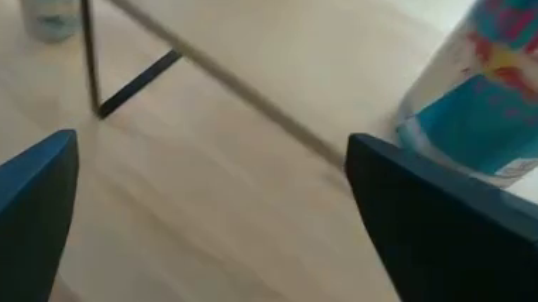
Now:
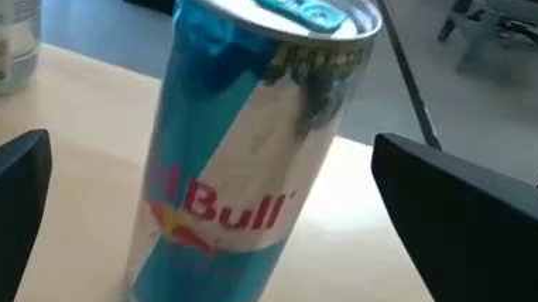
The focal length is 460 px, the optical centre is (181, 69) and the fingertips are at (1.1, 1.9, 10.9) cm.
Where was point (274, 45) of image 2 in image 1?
out of view
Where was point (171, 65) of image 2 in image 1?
out of view
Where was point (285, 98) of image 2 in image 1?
out of view
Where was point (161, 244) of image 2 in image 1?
[474, 81]
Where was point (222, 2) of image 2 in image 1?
out of view
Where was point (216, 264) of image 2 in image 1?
[532, 111]
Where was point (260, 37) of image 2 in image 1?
out of view
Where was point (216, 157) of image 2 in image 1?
out of view
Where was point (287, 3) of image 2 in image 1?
out of view
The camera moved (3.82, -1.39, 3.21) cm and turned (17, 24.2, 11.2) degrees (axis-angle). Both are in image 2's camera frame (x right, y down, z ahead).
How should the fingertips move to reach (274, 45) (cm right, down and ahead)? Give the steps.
Same point in image 1: out of view, so can't triangulate
Depth ≈ 10.3 cm
Right of the camera = (x - centre x) · depth / focal length = (274 - 181) · 10.3 / 460 = 2.1 cm
Down from the camera = (y - centre y) · depth / focal length = (45 - 69) · 10.3 / 460 = -0.5 cm
From the fingertips = (right, down, depth) - fingertips = (2.1, -0.5, 10.3) - (1.1, 1.9, 10.9) = (1.0, -2.4, -0.6) cm
Is that point where the fingertips would close? no
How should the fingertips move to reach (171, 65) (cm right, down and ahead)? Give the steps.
Same point in image 1: out of view, so can't triangulate
Depth ≈ 12.5 cm
Right of the camera = (x - centre x) · depth / focal length = (171 - 181) · 12.5 / 460 = -0.3 cm
Down from the camera = (y - centre y) · depth / focal length = (65 - 69) · 12.5 / 460 = -0.1 cm
From the fingertips = (right, down, depth) - fingertips = (-0.3, -0.1, 12.5) - (1.1, 1.9, 10.9) = (-1.4, -2.0, 1.6) cm
Is that point where the fingertips would close? no
